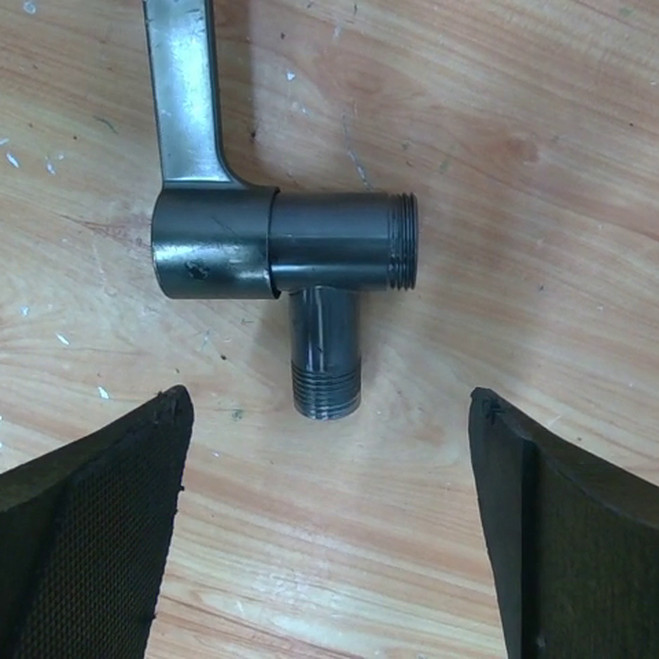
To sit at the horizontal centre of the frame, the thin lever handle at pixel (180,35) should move right.
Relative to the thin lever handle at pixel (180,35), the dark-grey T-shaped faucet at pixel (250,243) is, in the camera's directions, 15 millimetres to the right, 47 millimetres down and 7 millimetres forward.
